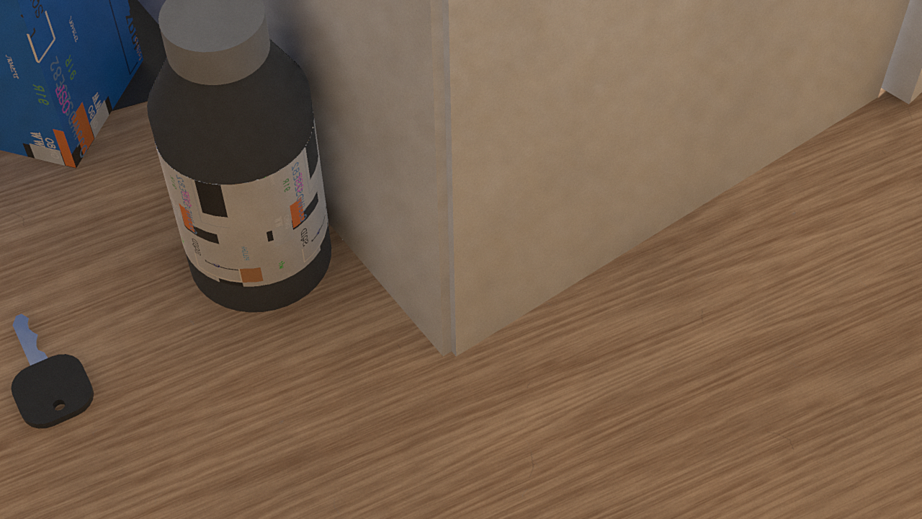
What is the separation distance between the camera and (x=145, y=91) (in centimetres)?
53.4

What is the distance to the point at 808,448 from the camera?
1.442ft

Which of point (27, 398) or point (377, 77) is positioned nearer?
point (377, 77)

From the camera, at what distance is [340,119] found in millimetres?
432

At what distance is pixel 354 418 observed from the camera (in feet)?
1.468

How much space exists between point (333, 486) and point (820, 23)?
0.218 metres

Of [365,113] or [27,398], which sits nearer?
[365,113]

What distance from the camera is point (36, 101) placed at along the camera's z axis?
1.592 ft

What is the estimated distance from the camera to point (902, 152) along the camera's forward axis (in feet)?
1.682

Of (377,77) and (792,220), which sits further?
(792,220)

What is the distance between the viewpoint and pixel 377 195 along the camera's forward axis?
43.7cm

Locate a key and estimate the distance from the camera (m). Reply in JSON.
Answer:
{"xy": [48, 383], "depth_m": 0.453}

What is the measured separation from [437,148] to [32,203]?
19.1 cm

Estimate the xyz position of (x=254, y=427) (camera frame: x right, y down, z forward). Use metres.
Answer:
(-0.066, 0.053, 0.446)

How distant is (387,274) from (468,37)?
134 mm

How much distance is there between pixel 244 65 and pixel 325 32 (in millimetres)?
26

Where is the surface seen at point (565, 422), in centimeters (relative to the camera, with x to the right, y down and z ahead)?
(3.3, 5.2, 44.6)

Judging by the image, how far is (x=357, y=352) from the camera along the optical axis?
1.517 feet
